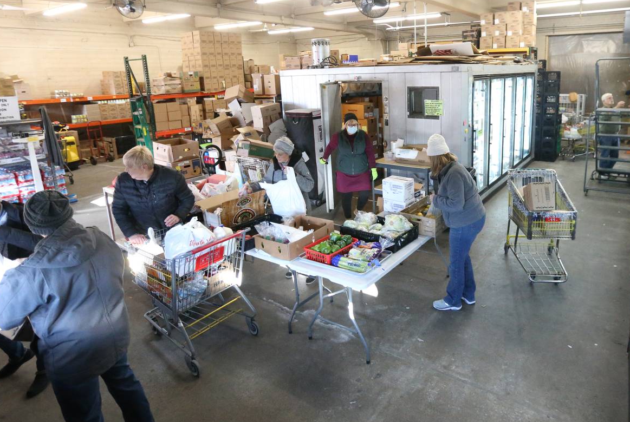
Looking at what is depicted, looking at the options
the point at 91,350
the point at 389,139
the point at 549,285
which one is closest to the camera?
the point at 91,350

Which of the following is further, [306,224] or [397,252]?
[306,224]

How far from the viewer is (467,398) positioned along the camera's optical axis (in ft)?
10.4

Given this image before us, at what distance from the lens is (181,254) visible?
10.7 ft

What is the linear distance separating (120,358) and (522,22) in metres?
11.0

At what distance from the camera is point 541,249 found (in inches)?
216

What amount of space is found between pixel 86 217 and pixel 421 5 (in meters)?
10.9

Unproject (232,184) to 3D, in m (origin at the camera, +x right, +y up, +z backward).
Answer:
(-0.99, 0.32, -5.38)

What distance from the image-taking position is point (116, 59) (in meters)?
14.8

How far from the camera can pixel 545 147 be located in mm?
10576

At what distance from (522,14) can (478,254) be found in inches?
291

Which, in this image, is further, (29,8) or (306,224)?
(29,8)

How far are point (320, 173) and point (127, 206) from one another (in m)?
3.97

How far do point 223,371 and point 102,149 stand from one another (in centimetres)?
1206

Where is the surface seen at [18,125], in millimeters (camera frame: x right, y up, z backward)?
(-4617, 1346, -7021)

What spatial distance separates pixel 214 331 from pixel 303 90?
483 cm

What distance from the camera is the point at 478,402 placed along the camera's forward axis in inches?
123

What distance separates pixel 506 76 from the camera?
7824 millimetres

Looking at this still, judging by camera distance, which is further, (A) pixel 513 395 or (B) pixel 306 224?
(B) pixel 306 224

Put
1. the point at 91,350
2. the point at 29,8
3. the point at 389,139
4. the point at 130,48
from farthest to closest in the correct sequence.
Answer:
the point at 130,48 → the point at 29,8 → the point at 389,139 → the point at 91,350

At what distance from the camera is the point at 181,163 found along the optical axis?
270 inches

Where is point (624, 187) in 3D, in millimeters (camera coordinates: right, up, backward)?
(5677, 435, -7882)

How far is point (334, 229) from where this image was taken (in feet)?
13.4
